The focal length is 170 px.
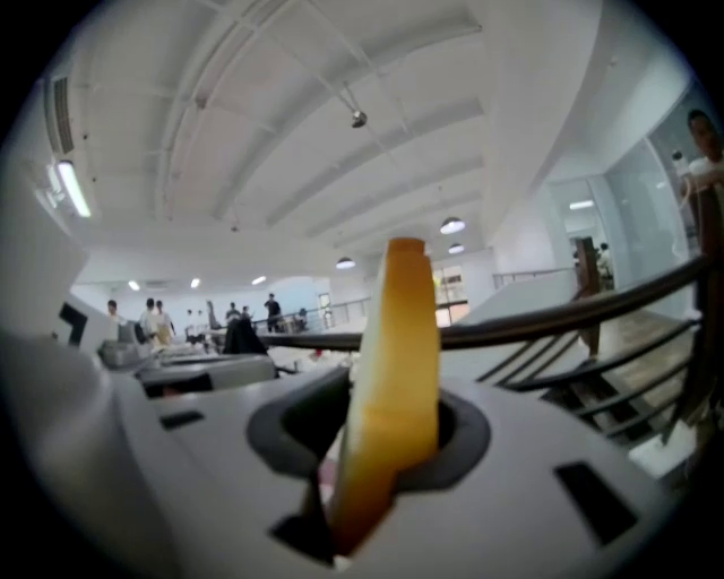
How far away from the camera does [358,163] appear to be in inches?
108.24

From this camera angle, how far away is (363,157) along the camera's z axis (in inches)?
105.43

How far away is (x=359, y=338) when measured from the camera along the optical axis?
612 millimetres

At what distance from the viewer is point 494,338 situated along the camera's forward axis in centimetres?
38.1

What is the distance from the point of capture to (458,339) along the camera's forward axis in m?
0.430

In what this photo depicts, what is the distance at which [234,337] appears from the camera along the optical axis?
68.1 centimetres
